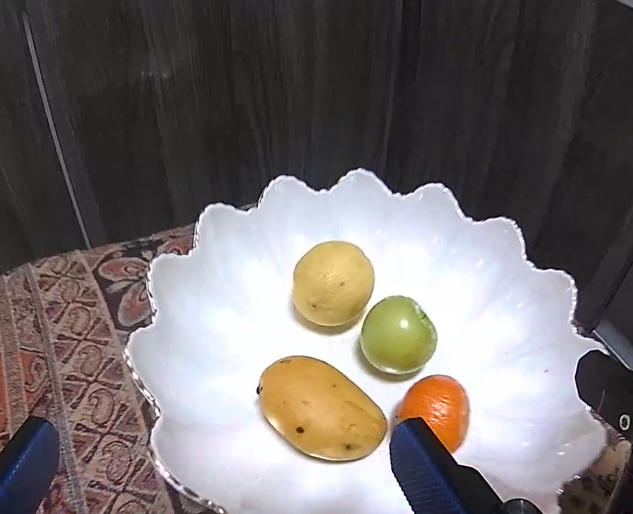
From the viewpoint of this photo, the point at (128, 236) is 47.0 cm away.
Between the point at (321, 329) and the point at (149, 244), the one that comes first in depth is the point at (321, 329).
From where the picture was taken, the point at (146, 142) is about 42.1 cm away.
Seen from the camera, the point at (439, 431) lies at a depth of 20.6 cm.
The depth of the point at (195, 262) is 26.9 cm.
The photo places the point at (425, 357) at a depth of 24.9 cm.
From the point at (439, 431) to the point at (128, 236) it is 40.7 cm.
